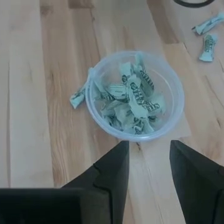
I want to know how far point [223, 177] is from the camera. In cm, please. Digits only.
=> 6.2
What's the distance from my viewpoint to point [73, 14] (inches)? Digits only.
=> 12.6
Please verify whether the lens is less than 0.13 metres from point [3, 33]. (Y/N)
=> N
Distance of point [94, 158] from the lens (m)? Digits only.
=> 0.239
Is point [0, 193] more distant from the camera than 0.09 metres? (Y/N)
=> N
